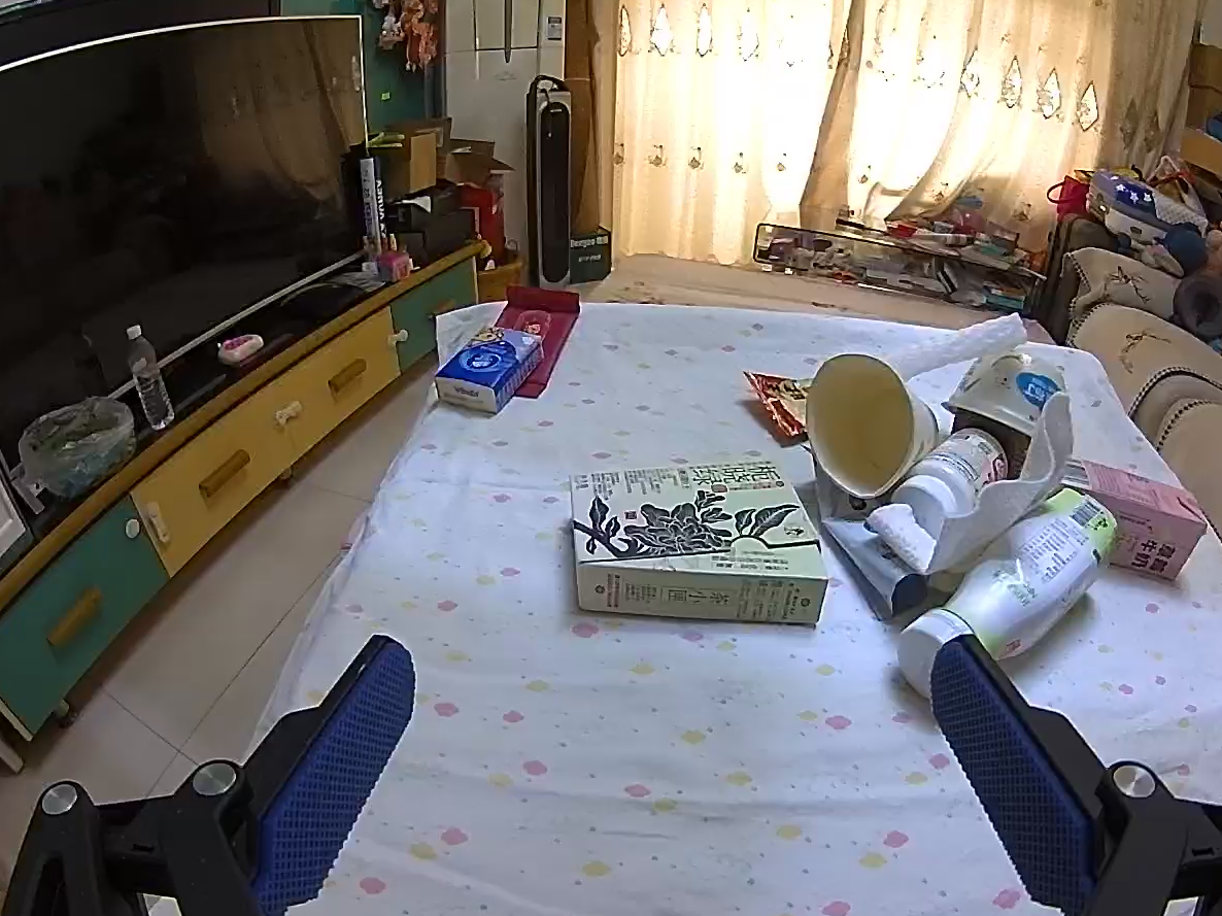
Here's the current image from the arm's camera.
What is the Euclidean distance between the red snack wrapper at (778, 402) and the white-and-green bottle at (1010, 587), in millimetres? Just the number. 240
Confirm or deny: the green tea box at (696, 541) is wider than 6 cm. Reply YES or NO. YES
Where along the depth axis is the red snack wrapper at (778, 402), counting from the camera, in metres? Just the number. 0.470
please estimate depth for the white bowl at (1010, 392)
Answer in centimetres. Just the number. 37.4
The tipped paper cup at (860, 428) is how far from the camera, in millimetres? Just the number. 360
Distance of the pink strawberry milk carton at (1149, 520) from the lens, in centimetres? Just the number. 32.9
